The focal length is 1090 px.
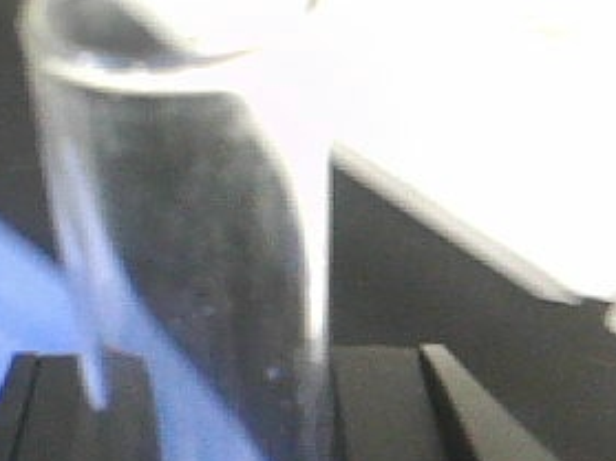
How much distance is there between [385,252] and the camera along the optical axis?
0.402m

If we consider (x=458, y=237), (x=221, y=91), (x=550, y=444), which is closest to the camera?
(x=221, y=91)

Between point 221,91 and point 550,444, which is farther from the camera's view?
point 550,444

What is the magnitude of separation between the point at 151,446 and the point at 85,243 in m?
0.017

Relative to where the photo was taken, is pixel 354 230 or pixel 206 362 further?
pixel 354 230

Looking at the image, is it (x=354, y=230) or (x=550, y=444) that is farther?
(x=354, y=230)

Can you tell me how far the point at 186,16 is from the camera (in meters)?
0.097

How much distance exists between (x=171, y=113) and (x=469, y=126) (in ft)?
1.022

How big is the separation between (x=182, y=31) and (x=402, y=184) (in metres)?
0.316

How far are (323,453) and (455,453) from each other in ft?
0.038

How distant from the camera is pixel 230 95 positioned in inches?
3.33

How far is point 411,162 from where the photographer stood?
1.320 feet

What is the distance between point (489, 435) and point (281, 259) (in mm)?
22

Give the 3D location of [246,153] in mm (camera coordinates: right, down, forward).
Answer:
(-5, -6, 86)

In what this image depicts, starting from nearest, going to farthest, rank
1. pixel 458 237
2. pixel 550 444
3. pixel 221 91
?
pixel 221 91
pixel 550 444
pixel 458 237

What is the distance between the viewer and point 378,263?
15.73 inches

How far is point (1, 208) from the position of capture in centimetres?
40.1

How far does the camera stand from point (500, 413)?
0.328ft

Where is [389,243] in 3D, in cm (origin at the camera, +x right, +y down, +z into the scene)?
(3.0, 0.5, 40.4)

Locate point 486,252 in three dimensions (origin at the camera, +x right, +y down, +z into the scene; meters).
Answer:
(0.063, 0.008, 0.396)

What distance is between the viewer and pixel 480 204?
386 mm

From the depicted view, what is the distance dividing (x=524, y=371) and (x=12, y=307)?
0.171 m

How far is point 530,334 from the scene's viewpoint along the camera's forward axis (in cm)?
38.9
